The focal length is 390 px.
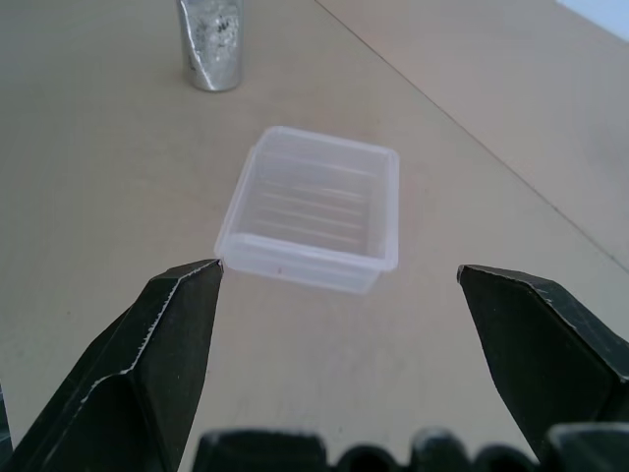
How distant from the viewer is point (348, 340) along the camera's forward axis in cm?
24.8

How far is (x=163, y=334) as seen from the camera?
0.067 meters

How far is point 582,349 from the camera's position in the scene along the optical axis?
0.203ft

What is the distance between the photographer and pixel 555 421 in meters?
0.069

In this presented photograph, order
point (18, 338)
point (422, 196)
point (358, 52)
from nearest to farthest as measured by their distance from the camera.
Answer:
point (18, 338)
point (422, 196)
point (358, 52)

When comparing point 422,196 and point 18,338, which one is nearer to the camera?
point 18,338

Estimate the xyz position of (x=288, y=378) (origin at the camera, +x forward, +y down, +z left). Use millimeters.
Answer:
(229, 84, 13)

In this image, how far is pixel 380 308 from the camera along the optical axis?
262 mm

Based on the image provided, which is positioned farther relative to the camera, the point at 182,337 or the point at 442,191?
the point at 442,191

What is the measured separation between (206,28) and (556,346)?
0.334 meters

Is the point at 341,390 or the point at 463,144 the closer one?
the point at 341,390

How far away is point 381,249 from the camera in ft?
0.939

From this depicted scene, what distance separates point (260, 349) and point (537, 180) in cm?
30.9

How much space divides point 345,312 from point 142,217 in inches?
6.26

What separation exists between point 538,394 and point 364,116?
0.350 meters

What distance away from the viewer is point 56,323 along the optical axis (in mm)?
227

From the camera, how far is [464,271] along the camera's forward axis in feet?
0.333

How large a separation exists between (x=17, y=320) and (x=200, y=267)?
20.5 centimetres

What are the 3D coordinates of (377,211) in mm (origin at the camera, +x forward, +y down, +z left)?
(311, -20, -54)

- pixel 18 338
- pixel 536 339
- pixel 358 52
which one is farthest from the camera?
pixel 358 52

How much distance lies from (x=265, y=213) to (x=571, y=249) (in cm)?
25.6

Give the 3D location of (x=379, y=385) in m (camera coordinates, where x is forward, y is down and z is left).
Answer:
(0.233, 0.090, -0.042)

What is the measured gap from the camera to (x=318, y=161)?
33.5cm
